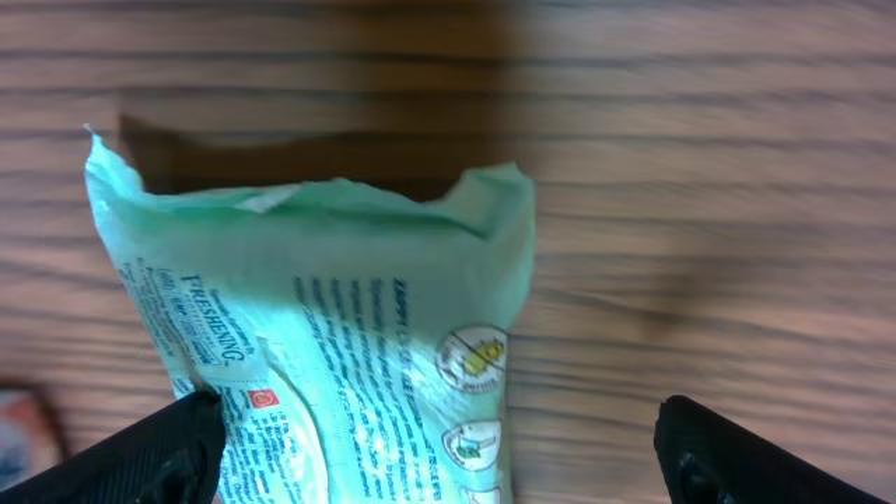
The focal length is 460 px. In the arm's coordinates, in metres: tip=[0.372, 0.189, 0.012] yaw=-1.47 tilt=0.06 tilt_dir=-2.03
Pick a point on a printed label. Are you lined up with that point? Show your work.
Printed label: at (471, 357)
Where the gripper would land: (442, 416)
Gap right in the image: about 0.004 m
Gap up in the image: about 0.021 m
Image right, in the arm's axes = (cos(yaw), sin(yaw)) = (cos(-1.47), sin(-1.47)) = (0.101, -0.995)
Image up, in the arm's axes = (-sin(yaw), cos(yaw)) = (0.995, 0.101)
Move = gap right * image right + gap up * image up = 0.004 * (0.101, -0.995) + 0.021 * (0.995, 0.101) = (0.021, -0.002) m
Target = tip + move = (0.372, 0.189) + (0.021, -0.002) = (0.393, 0.187) m
Distance to move = sqrt(0.021^2 + (-0.002)^2) = 0.021 m
Lined up (within 0.02 m)? 0.021 >= 0.02, so no
